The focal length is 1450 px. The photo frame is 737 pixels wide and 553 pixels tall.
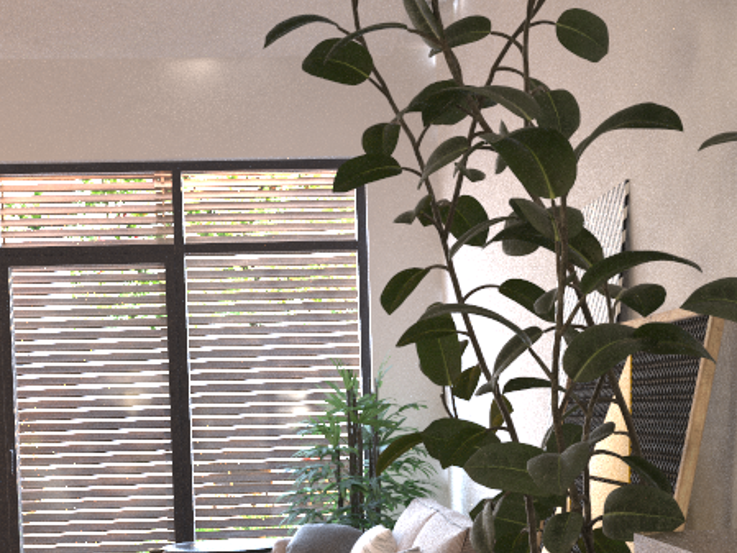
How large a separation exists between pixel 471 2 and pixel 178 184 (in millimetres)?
2400

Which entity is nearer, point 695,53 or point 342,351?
point 695,53

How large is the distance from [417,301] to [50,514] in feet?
8.48

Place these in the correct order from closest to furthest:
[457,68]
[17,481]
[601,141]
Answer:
[457,68], [601,141], [17,481]

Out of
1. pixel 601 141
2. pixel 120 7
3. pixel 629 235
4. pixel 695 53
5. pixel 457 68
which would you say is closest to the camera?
pixel 457 68

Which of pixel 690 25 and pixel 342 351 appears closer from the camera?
pixel 690 25

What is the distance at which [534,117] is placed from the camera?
247 centimetres

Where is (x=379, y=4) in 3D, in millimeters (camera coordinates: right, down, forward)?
(60, -1357, 7563)

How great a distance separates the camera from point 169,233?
8.98 meters

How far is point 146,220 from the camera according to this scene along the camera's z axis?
8.97 metres

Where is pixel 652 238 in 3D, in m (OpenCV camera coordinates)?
(0.77, -0.10, 3.96)

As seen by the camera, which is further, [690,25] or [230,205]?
[230,205]

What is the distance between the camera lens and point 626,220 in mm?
4210

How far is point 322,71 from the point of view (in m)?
3.34

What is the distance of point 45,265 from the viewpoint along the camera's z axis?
8.83 metres

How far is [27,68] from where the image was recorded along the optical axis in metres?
8.84

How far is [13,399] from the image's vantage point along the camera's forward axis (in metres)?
8.75

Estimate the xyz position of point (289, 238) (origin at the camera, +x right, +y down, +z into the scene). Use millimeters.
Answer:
(-481, -224, 9015)

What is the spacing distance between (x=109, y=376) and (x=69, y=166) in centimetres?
127

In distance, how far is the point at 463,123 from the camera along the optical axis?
7768 millimetres

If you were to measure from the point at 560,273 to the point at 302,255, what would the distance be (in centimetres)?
667

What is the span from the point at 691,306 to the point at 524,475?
41 centimetres

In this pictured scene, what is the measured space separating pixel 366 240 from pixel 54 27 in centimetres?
225
